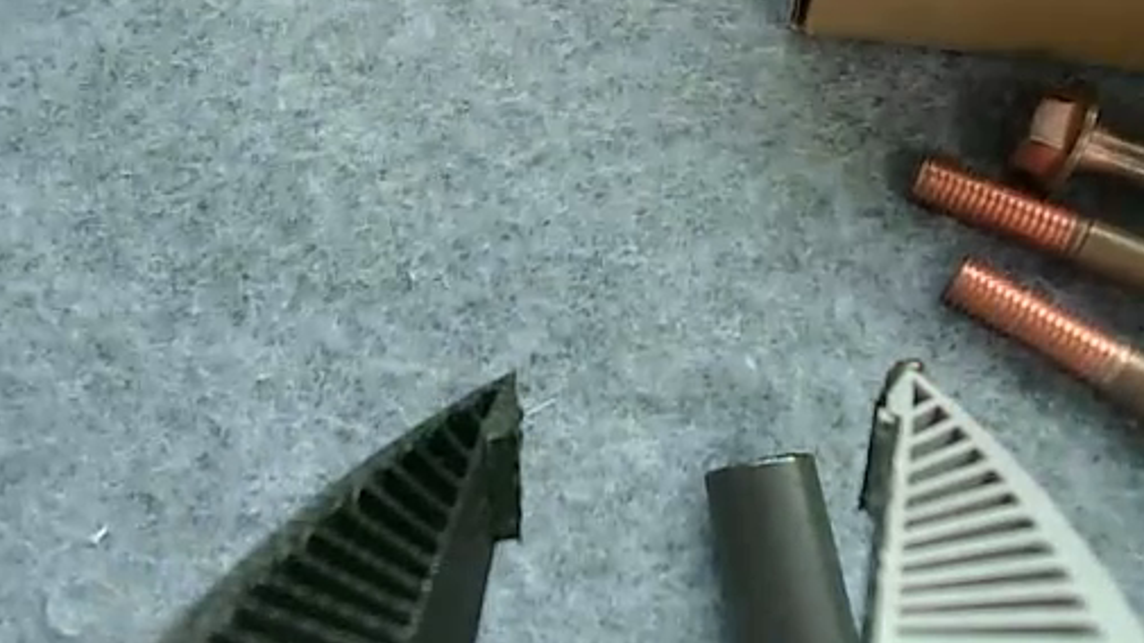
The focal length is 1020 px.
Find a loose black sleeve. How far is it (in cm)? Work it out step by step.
Position in the image: (782, 571)
Opposite edges: (721, 592), (838, 565)
Span in pixels = √((838 - 721)² + (592 - 565)²) = 120 px
Real span ≈ 1.8 cm
Depth = focal length × real span / span in pixels = 1020 × 1.8 / 120 = 15.3 cm
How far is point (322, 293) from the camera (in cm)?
18.7
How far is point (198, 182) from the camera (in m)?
0.20
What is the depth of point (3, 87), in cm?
20.6
